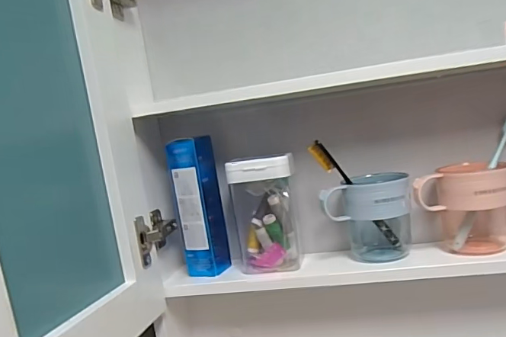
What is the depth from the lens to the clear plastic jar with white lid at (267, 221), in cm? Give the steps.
Opposite edges: (257, 158), (272, 272)
Actual size across the view ~ 15.3 cm
Size in the image = sqrt((272 - 257)**2 + (272 - 158)**2) = 115 px
Focal length ~ 450 px
Distance from the camera = focal length * actual size / size in the image = 450 * 15.3 / 115 = 59.9 cm
